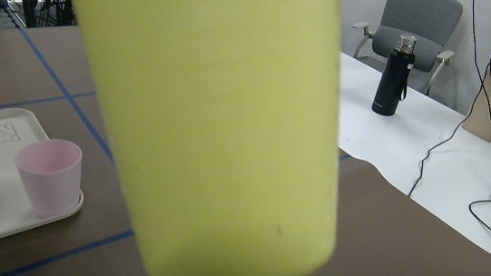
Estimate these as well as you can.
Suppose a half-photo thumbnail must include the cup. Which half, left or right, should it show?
left
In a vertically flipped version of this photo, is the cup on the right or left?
left
